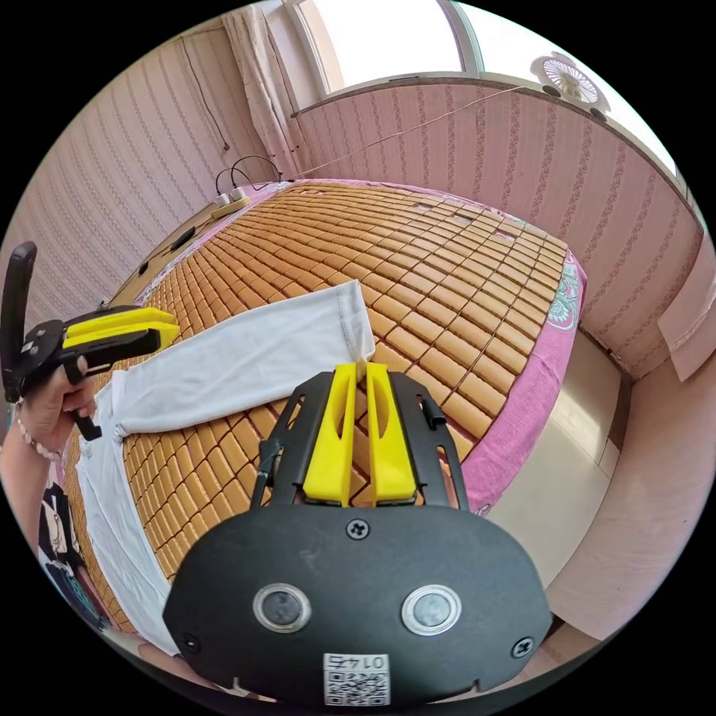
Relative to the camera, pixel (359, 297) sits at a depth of 23 cm.
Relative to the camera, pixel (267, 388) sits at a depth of 20 cm.
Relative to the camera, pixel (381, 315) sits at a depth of 22 cm.
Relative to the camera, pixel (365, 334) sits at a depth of 21 cm.
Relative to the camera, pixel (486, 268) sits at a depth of 22 cm.
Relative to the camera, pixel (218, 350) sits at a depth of 24 cm.
